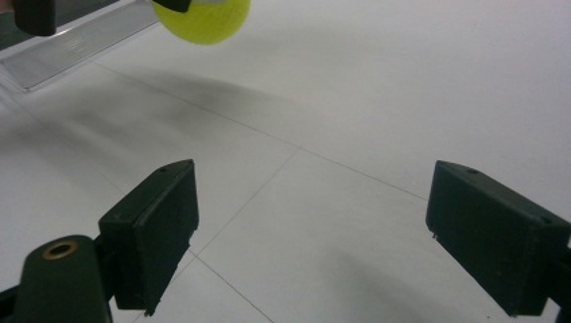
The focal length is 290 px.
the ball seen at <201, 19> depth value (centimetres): 19.5
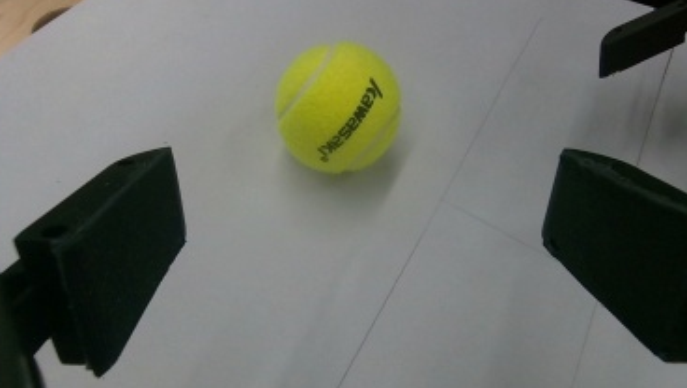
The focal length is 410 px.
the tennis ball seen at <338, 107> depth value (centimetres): 18.4
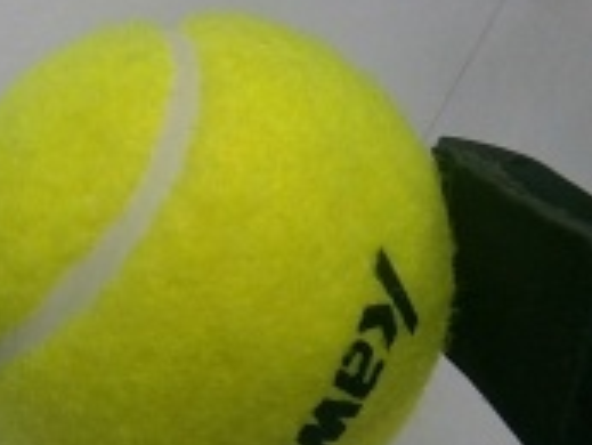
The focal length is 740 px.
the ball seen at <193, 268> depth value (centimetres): 7.7
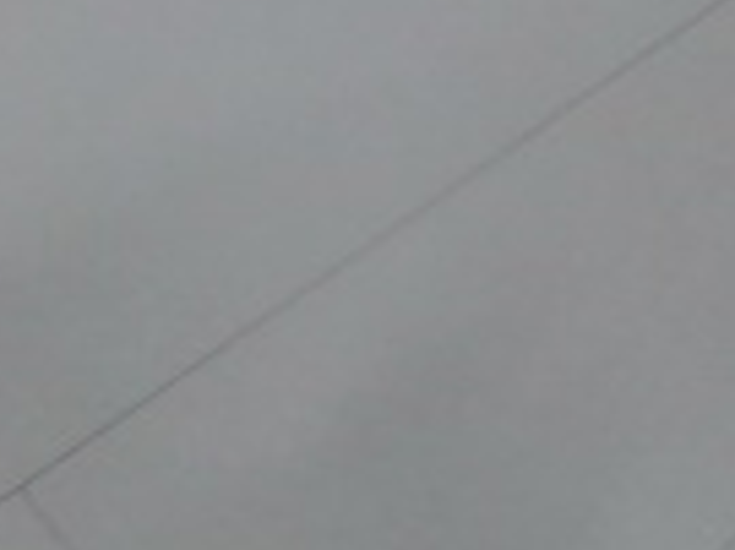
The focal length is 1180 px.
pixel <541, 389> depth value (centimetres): 22.3
